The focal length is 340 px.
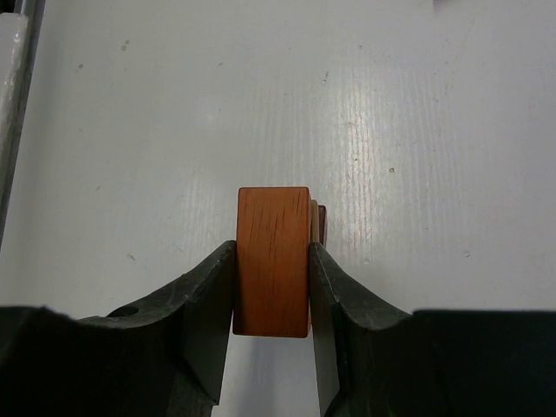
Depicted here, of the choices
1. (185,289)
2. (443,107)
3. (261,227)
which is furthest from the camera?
(443,107)

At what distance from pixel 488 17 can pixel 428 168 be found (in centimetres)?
10.7

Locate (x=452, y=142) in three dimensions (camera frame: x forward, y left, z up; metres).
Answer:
(0.203, -0.105, 0.040)

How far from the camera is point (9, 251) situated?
25.4 cm

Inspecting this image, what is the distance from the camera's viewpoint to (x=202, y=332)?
0.09 m

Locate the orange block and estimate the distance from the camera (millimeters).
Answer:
(274, 261), 138 millimeters

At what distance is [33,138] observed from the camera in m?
0.27

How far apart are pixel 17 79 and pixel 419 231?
12.99 inches

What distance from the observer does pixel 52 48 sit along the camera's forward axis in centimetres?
28.2

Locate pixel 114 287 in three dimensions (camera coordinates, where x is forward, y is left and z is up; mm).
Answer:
(231, 109, -53)

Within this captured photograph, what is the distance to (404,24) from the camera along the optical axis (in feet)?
0.73

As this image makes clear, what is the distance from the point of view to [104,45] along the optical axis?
0.890ft

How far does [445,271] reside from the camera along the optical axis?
0.19 metres

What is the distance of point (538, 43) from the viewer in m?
0.20

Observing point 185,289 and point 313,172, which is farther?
point 313,172

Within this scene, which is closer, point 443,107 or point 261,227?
point 261,227

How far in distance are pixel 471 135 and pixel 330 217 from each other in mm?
98

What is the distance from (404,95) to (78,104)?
0.24 m
